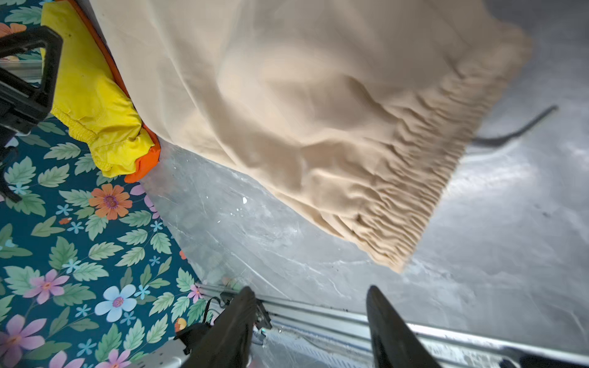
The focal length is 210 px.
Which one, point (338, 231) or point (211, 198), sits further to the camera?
point (211, 198)

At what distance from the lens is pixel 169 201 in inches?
22.45

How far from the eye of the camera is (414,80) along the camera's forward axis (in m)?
0.104

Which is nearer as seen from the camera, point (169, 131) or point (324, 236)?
point (324, 236)

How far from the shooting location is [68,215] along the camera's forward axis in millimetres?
618

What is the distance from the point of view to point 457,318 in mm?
193

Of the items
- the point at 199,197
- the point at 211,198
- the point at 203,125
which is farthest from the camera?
the point at 199,197

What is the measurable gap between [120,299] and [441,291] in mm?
814

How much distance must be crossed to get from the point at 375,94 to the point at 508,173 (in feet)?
0.339

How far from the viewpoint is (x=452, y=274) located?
6.99 inches

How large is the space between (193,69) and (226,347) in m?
0.232

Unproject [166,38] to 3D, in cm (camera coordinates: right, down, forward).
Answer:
(-13.4, -14.5, 22.5)

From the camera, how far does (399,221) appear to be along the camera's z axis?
13.1 cm

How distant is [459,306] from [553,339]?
60mm

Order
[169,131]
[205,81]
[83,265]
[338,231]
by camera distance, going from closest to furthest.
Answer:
[338,231], [205,81], [169,131], [83,265]

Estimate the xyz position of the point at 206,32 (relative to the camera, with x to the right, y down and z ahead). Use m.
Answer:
(-0.085, -0.138, 0.203)

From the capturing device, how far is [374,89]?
0.111 metres

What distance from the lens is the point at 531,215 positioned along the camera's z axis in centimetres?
12.8

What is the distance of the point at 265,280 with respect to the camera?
414 millimetres

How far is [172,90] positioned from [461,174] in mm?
315

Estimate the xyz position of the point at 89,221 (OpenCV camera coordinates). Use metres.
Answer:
(-0.585, 0.100, 0.640)

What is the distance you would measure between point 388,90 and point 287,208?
197mm

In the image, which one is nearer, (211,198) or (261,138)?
(261,138)
